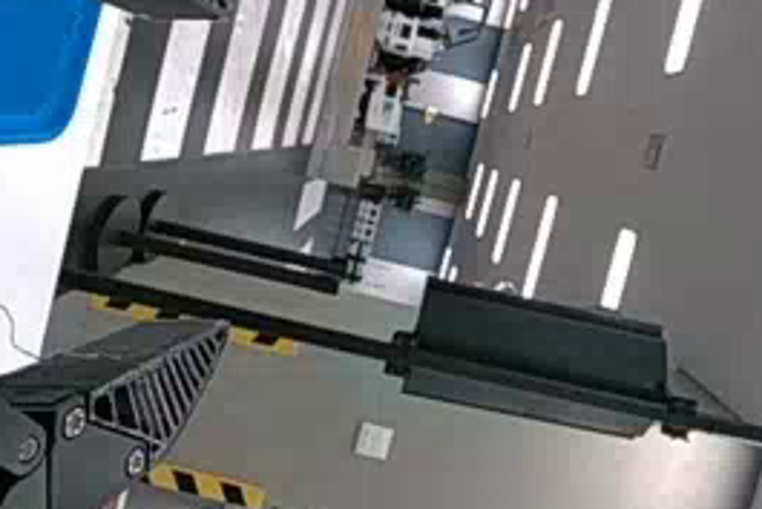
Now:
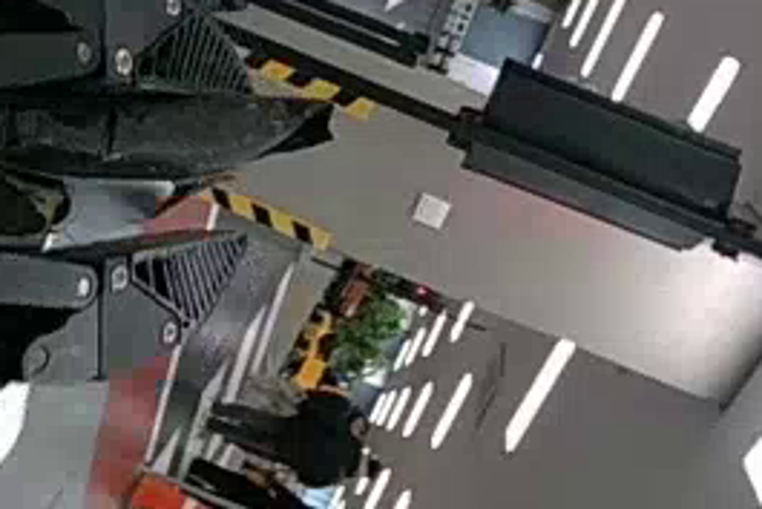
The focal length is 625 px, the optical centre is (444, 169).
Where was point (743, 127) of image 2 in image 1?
[655, 295]
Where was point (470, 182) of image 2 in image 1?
[408, 404]
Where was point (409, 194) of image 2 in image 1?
[348, 427]
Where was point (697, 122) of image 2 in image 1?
[612, 297]
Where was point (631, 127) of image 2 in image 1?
[558, 324]
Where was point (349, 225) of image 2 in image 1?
[285, 474]
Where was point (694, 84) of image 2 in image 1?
[600, 258]
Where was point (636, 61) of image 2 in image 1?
[542, 243]
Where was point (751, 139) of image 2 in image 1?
[665, 303]
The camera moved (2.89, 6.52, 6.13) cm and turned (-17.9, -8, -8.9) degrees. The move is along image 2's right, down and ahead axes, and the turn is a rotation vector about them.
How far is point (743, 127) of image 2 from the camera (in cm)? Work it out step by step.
Same point in image 1: (655, 295)
Lens distortion: small
Corrected for the turn = (655, 295) rotated by (17.9, 8, 8.9) degrees = (744, 139)
Shift in y = 139 - 127 = 12 px
Pixels from centre = 139 - 169 = -30 px
Depth = (focal length × move down - pixels from centre × move ahead) / shift = (625 × 6.52 - (-30) × 6.13) / 12 = (4075 - (-183.9)) / 12 = 4258.9 / 12 = 354.9 cm
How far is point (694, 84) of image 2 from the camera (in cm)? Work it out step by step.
Same point in image 1: (600, 258)
Lens distortion: small
Corrected for the turn = (600, 258) rotated by (17.9, 8, 8.9) degrees = (696, 93)
Shift in y = 93 - 84 = 9 px, too small to triangulate
Depth ≈ 448.5 cm
